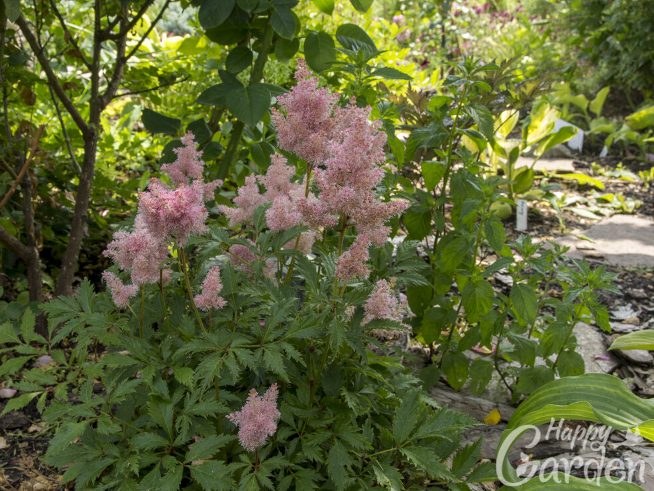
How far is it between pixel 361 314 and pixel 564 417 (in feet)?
1.98

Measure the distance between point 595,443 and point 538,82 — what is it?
141 cm

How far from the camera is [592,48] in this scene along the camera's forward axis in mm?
6657

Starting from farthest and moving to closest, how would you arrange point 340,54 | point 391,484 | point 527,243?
1. point 340,54
2. point 527,243
3. point 391,484

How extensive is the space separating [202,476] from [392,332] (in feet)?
2.01

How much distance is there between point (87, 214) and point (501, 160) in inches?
136

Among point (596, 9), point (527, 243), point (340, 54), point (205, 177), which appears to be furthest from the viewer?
point (596, 9)

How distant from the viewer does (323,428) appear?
1.26 meters

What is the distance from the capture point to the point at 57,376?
171cm

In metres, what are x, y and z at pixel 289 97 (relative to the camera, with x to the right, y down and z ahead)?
(-0.09, -0.36, 1.29)

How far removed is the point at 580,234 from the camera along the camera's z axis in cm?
386

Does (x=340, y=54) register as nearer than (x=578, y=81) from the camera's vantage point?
Yes

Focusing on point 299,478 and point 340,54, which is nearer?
point 299,478

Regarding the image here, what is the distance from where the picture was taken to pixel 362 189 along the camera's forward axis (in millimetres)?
1127

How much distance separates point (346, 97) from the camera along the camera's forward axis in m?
1.79

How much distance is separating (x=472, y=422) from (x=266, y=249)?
0.67 m

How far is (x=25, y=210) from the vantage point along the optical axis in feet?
6.85

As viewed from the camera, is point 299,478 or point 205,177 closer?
point 299,478

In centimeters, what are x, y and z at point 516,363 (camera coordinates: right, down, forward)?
(86, 53, 240)

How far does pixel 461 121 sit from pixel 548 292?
1490 mm

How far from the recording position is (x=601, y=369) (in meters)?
2.44

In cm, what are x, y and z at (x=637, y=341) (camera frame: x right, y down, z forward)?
(128, 40, 219)

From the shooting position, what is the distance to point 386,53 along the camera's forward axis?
418cm
